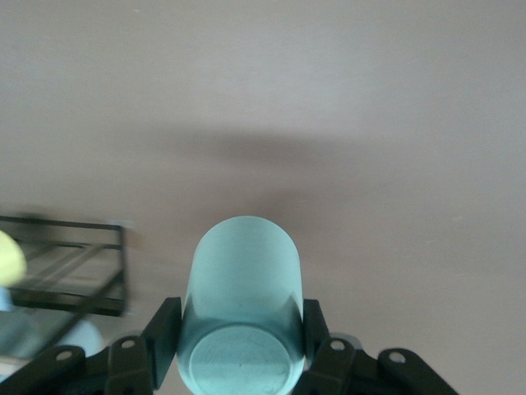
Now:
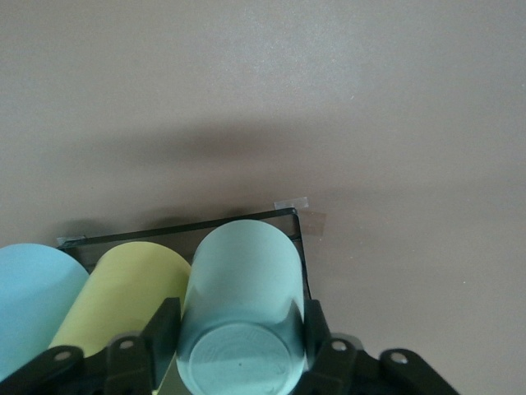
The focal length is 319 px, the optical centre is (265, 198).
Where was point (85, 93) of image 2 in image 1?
out of view
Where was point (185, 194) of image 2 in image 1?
[48, 201]
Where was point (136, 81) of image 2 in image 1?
[25, 121]
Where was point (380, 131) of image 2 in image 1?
[182, 190]
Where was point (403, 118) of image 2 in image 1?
[198, 186]
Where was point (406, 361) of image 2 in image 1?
on the gripper
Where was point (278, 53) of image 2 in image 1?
[119, 126]
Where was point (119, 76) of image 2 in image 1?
[14, 116]
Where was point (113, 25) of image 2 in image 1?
[14, 83]
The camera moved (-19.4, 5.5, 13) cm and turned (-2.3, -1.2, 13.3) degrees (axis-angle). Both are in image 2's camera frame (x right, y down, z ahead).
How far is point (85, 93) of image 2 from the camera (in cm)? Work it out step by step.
In image 1: out of view, so can't triangulate
Depth by eye ≈ 25.8 cm
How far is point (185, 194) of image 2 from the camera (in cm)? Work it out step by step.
In image 1: (48, 201)
Lens distortion: small
With the camera's turn undone = (48, 201) rotated by (2.3, 1.2, -13.3) degrees = (63, 237)
Shift in x = 63 − 185 = -122 px
Pixels from centre = 63 − 265 = -202 px
Depth = (focal length × move right − pixels from centre × move ahead) / shift = (319 × (-19.4) − (-202) × 13) / (-122) = (-6188.6 − (-2626)) / (-122) = -3562.6 / (-122) = 29.2 cm
